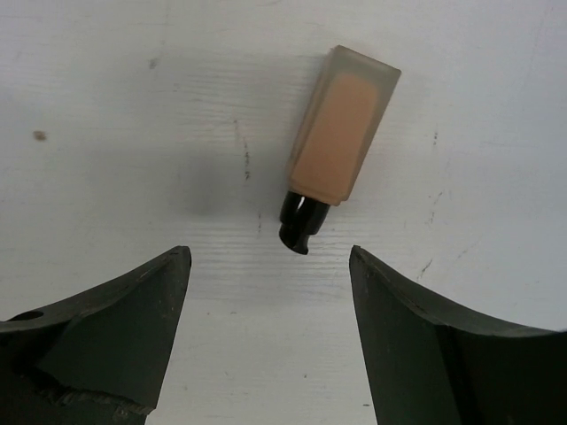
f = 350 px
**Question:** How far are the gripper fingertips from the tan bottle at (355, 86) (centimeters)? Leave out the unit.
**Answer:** 8.3

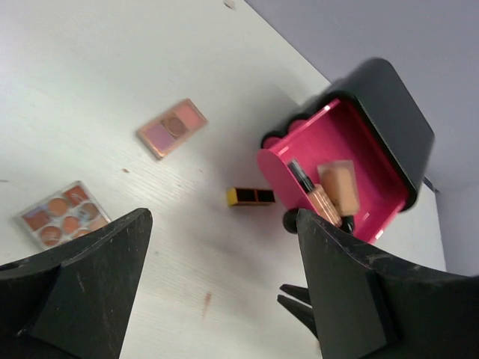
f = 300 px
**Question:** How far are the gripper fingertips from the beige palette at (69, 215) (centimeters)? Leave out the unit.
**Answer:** 22.3

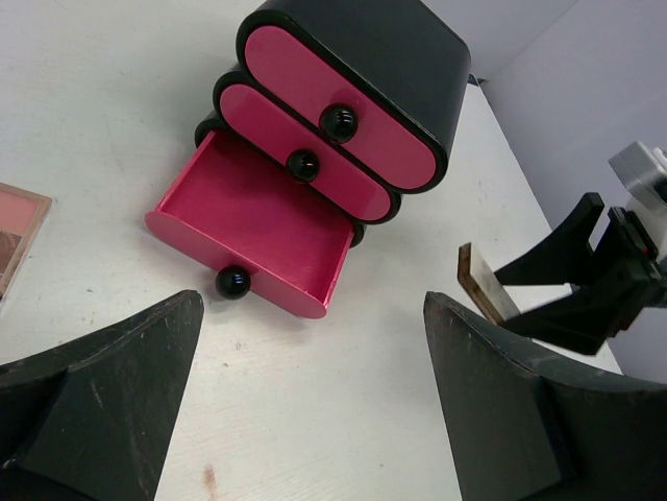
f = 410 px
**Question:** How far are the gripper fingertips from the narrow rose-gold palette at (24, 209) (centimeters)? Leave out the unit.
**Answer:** 28.1

